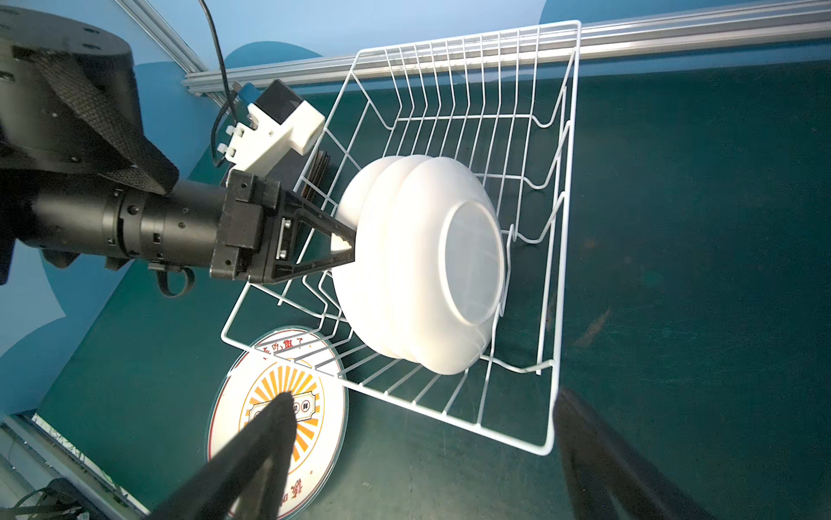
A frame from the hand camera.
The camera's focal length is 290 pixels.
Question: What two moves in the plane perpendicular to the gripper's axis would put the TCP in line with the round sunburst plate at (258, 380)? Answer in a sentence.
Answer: Go 21.5 centimeters to the left and 25.4 centimeters down.

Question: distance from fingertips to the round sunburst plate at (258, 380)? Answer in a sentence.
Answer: That's about 39.5 centimeters.

